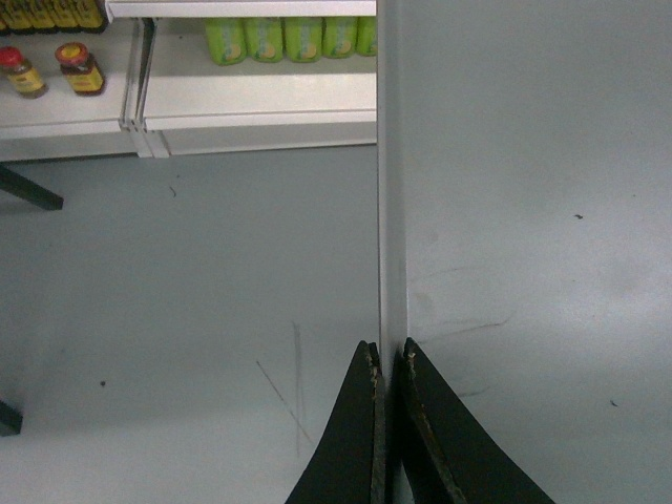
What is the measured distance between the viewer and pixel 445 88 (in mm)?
128

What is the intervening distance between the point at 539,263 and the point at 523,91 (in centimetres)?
5.4

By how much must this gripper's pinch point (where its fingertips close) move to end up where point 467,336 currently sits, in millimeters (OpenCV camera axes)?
(21, -4, 5)

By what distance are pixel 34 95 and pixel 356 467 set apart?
4.204 feet

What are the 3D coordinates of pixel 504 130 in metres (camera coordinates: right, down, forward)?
(0.044, -0.037, 0.119)

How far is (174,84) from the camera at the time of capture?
3.497 ft

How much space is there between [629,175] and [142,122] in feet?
3.678

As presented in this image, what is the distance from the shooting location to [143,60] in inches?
43.08

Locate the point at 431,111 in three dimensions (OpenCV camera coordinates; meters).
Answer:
(0.026, -0.047, 0.132)

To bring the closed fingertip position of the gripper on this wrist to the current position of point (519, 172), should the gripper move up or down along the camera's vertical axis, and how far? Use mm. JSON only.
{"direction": "up", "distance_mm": 47}

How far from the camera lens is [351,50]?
1.119 metres

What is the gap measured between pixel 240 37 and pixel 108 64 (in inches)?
13.73

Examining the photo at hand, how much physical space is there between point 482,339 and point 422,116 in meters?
0.073

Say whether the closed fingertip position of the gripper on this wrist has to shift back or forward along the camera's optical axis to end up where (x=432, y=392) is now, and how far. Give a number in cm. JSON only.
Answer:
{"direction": "back", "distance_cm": 2.1}

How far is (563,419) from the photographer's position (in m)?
0.107

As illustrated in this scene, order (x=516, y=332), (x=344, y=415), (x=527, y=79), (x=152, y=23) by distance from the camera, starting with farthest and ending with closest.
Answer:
(x=152, y=23) > (x=527, y=79) > (x=516, y=332) > (x=344, y=415)

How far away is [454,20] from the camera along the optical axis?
139 millimetres

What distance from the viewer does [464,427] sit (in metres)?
0.072

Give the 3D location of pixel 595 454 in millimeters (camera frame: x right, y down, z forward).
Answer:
(61, 47, 104)

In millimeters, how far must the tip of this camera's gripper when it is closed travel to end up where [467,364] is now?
23

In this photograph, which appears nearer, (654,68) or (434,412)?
(434,412)

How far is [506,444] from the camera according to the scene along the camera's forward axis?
107mm

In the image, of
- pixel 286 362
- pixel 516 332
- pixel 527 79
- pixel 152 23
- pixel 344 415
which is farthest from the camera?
pixel 152 23

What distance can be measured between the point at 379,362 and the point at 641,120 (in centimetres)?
11.9

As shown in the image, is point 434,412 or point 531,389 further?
point 531,389

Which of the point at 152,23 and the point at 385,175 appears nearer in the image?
the point at 385,175

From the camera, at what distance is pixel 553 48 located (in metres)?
0.135
